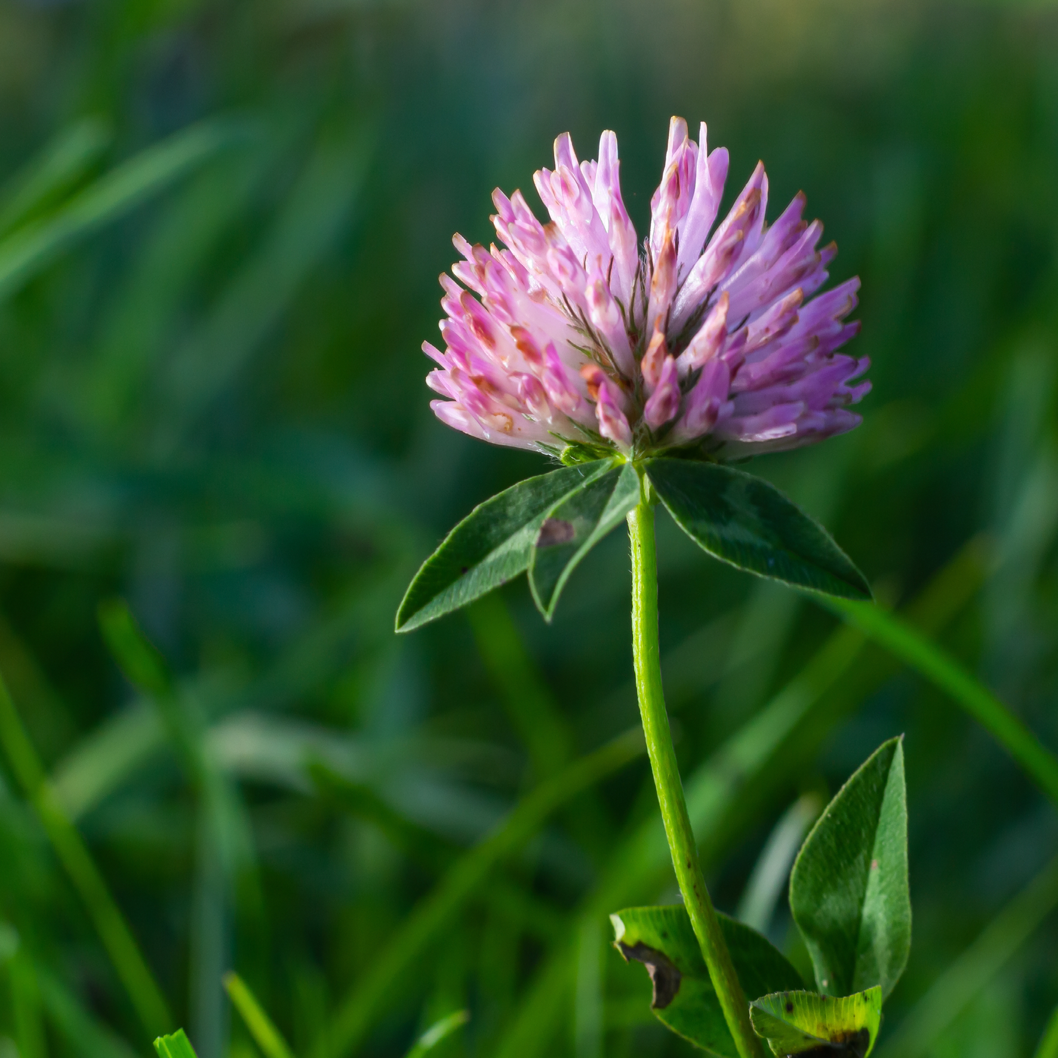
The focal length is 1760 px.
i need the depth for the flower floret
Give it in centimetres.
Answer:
Somewhere near 11.4cm.
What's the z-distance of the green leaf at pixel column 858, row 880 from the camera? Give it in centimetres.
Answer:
I'd say 11.3cm.
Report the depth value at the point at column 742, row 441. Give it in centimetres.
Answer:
Somewhere near 11.2cm.
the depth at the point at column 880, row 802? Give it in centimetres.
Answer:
The point at column 880, row 802 sits about 11.2cm away.
